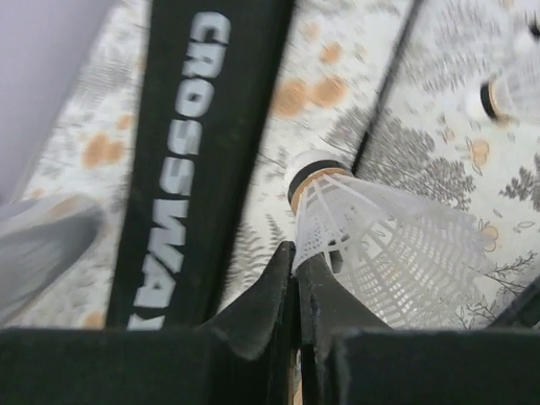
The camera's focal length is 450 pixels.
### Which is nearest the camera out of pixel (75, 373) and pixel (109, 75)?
pixel (75, 373)

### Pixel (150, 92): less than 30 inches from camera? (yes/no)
yes

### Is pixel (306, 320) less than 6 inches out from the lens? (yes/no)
yes

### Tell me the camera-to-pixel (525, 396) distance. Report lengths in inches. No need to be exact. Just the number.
1

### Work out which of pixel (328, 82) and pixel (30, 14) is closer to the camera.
pixel (328, 82)

